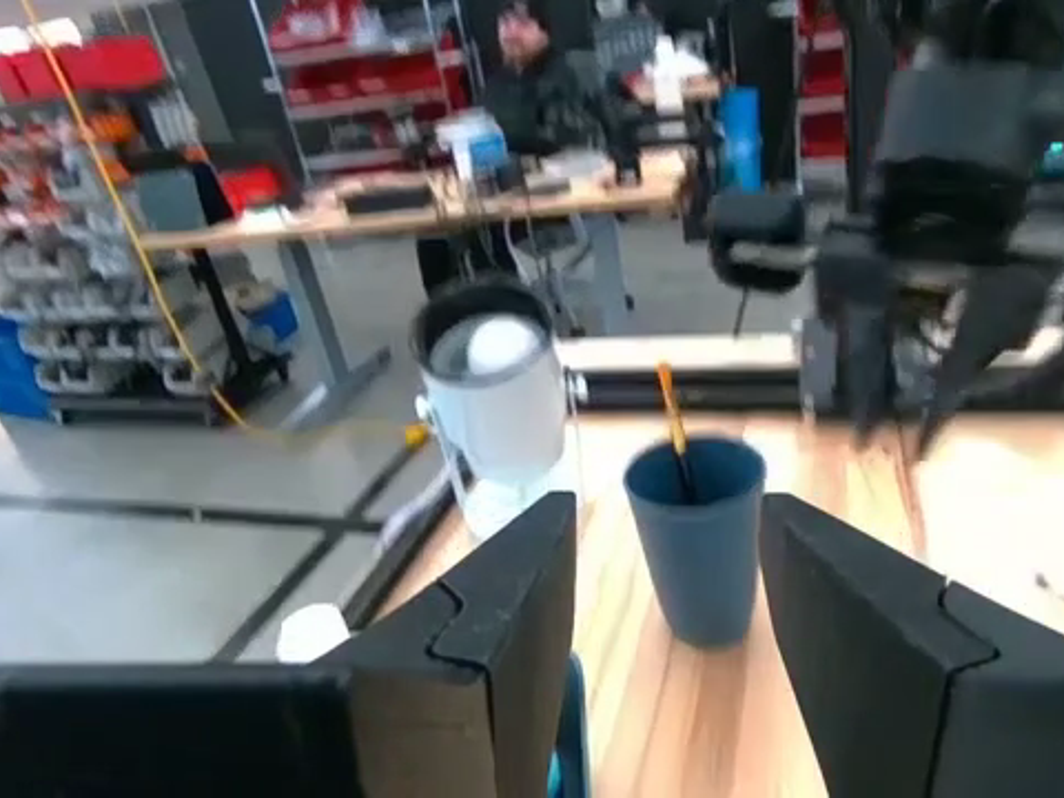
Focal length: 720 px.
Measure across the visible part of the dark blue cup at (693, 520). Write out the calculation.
True span: about 13.5 cm
Edge pixels: (693, 437), (693, 646)
Span in pixels = 646 - 437 = 209 px
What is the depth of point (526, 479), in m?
0.589
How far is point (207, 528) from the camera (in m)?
2.178
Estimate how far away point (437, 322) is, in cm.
53.5
